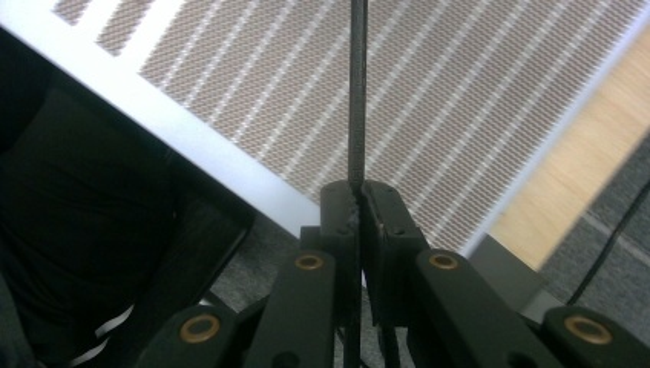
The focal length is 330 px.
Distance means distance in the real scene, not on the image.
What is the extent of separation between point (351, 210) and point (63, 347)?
369 mm

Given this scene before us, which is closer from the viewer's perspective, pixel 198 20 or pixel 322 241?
pixel 322 241

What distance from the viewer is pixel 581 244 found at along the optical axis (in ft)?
2.568

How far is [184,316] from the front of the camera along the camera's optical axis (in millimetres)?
58

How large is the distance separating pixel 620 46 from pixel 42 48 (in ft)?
0.791

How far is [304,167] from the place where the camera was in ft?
0.463

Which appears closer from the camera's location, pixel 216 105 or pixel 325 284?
pixel 325 284

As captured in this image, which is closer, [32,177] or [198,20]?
[198,20]

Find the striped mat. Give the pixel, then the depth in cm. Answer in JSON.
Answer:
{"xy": [430, 98], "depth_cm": 13.7}

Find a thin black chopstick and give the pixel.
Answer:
[356, 92]

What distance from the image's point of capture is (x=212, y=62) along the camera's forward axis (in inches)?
5.51

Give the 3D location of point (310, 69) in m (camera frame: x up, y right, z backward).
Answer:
(0.048, -0.006, -0.138)

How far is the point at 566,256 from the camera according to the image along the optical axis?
2.582ft

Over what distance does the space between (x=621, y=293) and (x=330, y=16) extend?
1.011 m

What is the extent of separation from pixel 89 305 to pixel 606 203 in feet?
3.267

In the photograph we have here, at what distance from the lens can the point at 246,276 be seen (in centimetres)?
78.9

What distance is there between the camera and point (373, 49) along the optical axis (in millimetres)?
137

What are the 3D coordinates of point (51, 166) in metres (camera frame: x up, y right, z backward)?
(0.016, -0.237, -0.286)

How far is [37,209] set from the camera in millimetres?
284
